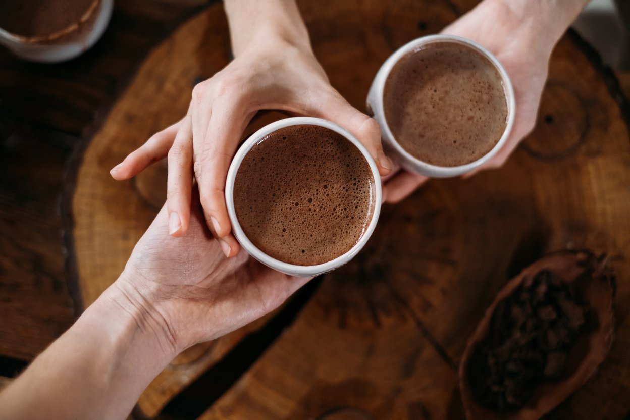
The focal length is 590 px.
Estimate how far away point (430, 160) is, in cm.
38.0
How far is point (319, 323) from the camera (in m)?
0.457
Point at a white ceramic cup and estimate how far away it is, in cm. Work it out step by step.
Location: (269, 259)
Edge pixels: (279, 120), (316, 274)
Apparent span = √((316 − 279)² + (274 − 120)²) = 158 px
Actual span ≈ 8.5 cm
Depth = focal length × actual span / apparent span = 590 × 8.5 / 158 = 31.7 cm
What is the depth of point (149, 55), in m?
0.462
